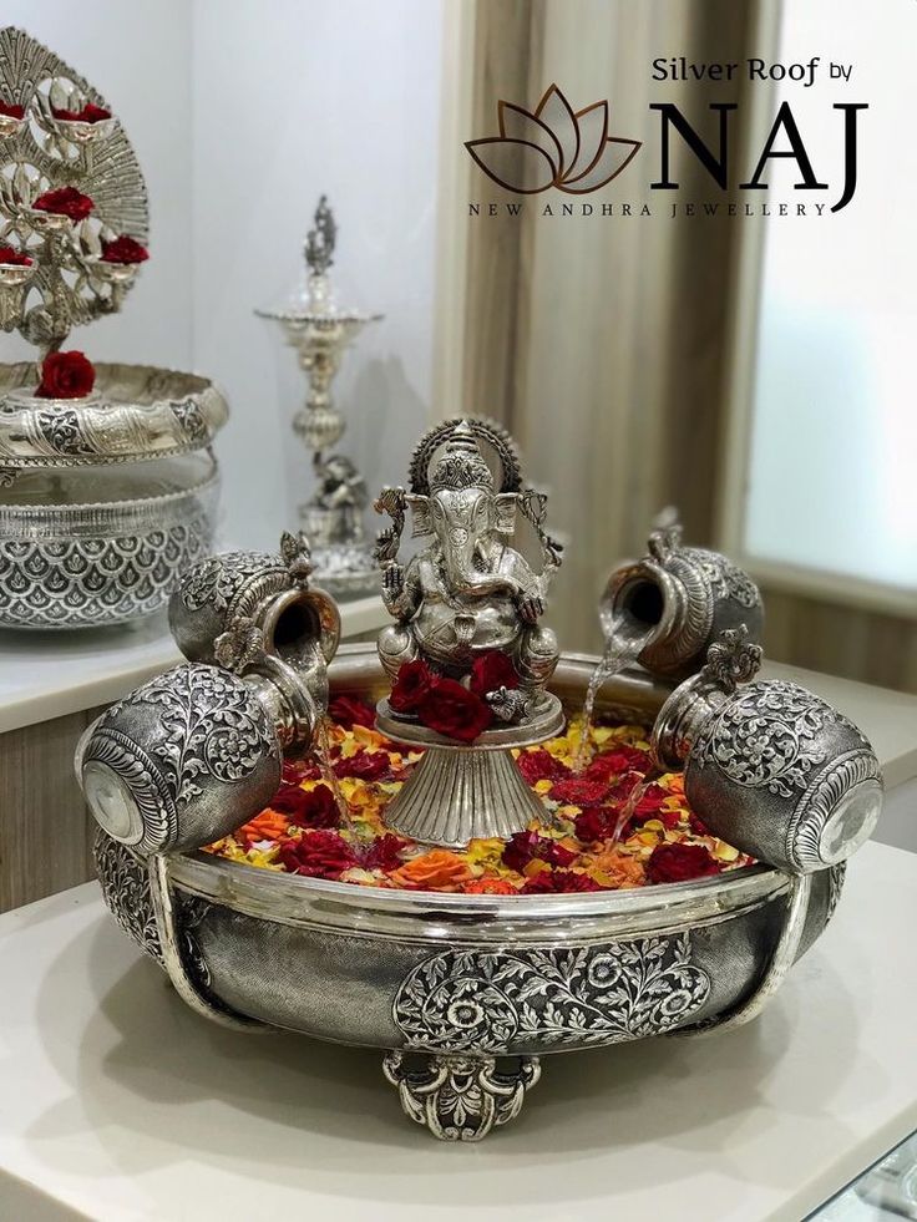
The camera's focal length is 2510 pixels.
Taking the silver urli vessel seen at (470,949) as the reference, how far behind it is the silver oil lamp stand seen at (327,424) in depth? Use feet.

It's 3.4ft farther away.

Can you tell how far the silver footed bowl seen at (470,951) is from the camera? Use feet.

The depth is 4.9ft.

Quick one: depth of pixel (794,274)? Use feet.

Depth: 8.5ft.

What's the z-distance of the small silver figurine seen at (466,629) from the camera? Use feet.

I'd say 5.5ft.

